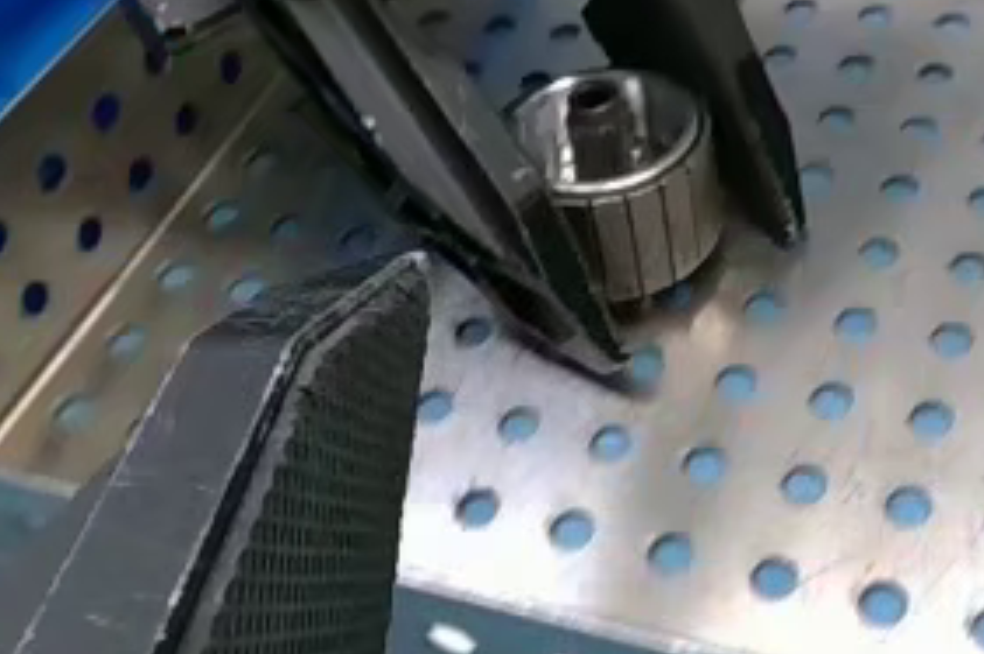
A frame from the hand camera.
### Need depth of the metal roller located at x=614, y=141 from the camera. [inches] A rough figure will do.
I'd say 9 inches.

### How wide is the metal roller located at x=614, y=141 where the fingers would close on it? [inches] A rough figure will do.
1 inch

